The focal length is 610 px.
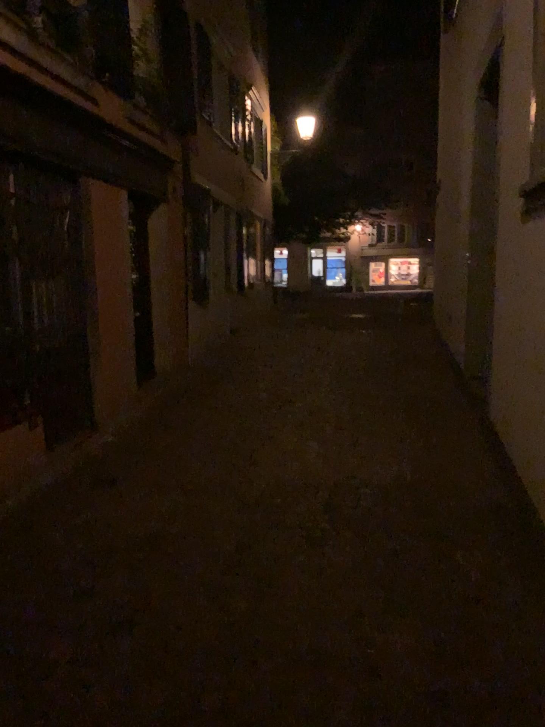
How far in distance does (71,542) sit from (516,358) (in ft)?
9.40

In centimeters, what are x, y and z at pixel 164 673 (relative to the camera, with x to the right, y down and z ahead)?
(-41, 122, 235)

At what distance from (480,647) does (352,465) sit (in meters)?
2.04

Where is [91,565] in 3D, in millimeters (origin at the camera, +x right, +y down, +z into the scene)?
(-924, 1072, 3125)

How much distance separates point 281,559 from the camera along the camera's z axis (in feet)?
10.3

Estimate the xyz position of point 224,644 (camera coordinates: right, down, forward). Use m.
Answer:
(-0.19, 1.18, 2.50)

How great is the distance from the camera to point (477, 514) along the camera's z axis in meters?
3.53

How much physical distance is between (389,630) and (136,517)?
1.73 m

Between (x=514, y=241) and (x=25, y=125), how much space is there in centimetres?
328

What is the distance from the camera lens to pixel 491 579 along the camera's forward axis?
285 cm

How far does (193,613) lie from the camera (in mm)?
2719

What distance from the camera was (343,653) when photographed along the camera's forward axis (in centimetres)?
240

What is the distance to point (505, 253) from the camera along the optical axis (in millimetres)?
4133

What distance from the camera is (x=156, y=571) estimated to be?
3.07 meters

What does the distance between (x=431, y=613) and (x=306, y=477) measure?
1681 millimetres

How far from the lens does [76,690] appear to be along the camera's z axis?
7.43 ft

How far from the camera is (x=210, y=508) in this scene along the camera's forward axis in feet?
12.4
